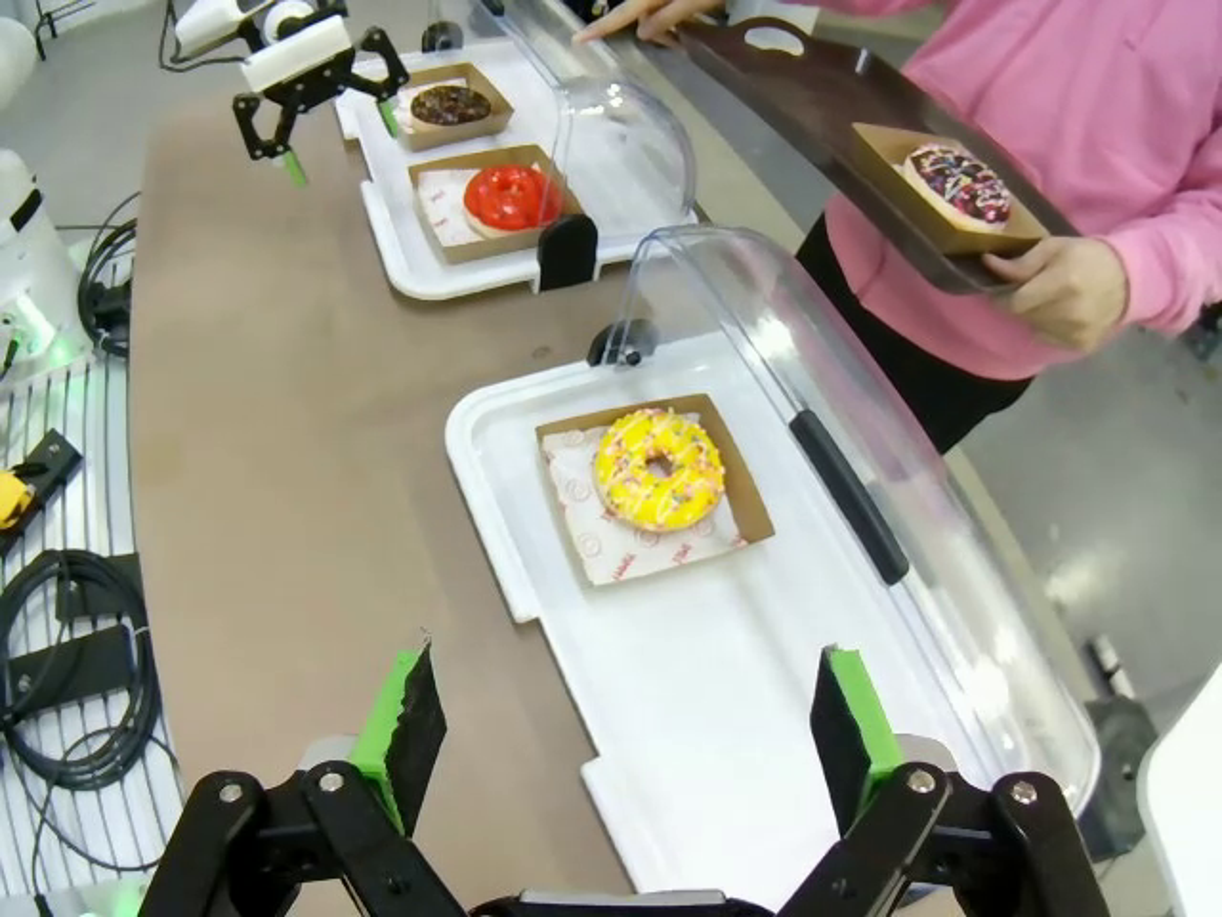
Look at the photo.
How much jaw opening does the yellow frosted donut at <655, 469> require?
9.3 centimeters
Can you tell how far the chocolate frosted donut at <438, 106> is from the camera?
68.6 centimeters
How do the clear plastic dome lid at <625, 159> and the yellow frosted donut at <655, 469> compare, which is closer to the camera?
The yellow frosted donut
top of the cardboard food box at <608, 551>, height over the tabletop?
3.0 centimeters
